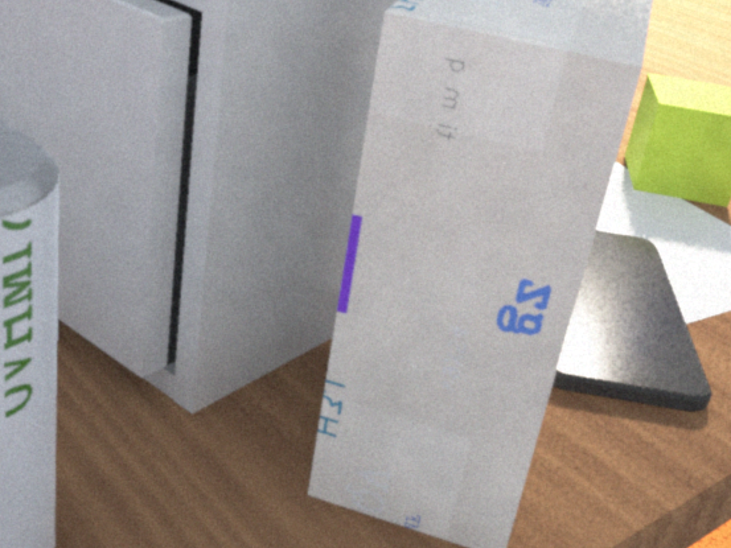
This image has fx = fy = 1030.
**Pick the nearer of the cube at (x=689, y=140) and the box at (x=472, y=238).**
box

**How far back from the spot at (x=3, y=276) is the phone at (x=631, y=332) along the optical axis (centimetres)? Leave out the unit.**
23.0

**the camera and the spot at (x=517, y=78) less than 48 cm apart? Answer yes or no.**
yes

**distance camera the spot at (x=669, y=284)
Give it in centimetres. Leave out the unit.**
51.2

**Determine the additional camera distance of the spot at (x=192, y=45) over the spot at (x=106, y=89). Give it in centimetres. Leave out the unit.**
28.7

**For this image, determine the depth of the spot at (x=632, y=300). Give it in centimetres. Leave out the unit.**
49.2

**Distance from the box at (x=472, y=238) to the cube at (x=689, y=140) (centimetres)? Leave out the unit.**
36.1

